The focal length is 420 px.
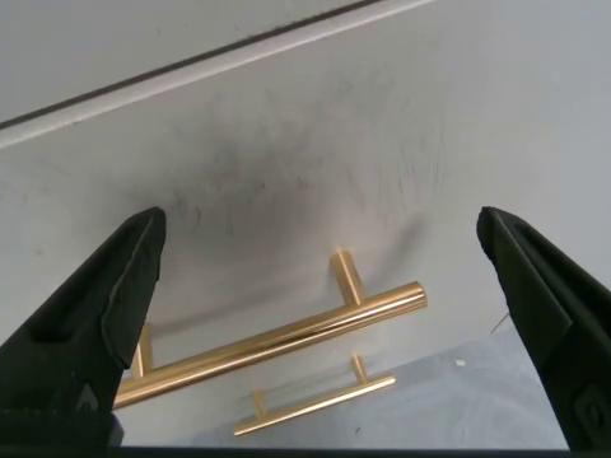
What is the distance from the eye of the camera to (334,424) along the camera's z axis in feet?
1.90

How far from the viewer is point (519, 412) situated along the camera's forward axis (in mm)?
551

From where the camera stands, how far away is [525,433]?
0.54m

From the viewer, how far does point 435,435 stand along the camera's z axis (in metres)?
0.55

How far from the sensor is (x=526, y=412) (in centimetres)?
55.0

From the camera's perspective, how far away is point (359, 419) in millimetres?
578

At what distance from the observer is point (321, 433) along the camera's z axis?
577 millimetres

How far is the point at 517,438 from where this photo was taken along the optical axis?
0.54 metres

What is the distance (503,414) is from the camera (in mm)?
554
